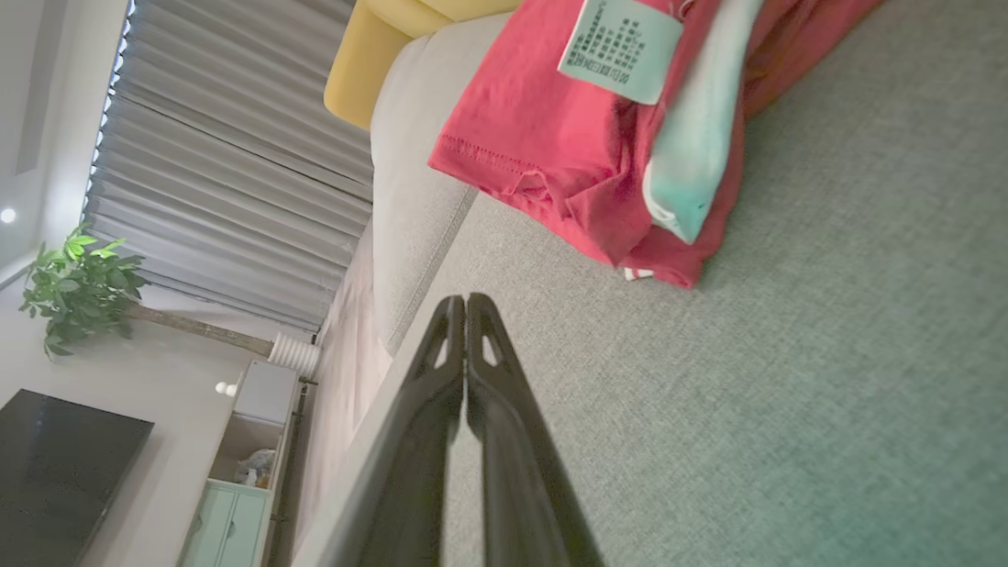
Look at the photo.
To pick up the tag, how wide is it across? 0.032 m.
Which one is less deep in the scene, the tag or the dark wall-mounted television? The tag.
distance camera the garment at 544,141 0.190 m.
